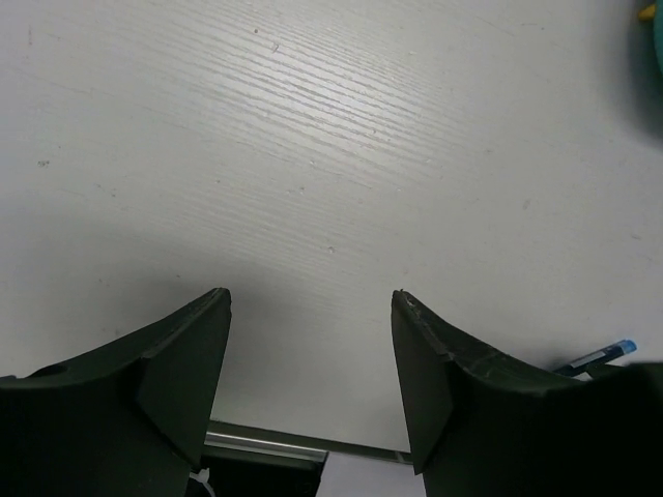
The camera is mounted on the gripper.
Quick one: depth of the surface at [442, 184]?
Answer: about 0.269 m
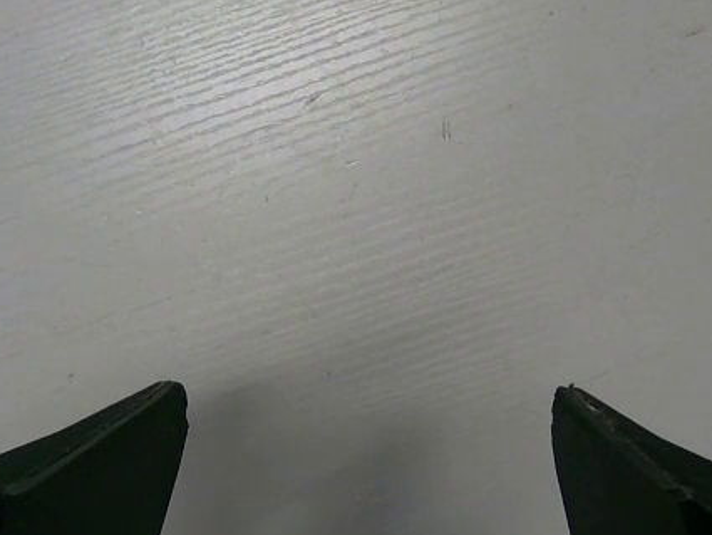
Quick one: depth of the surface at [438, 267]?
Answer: about 0.246 m
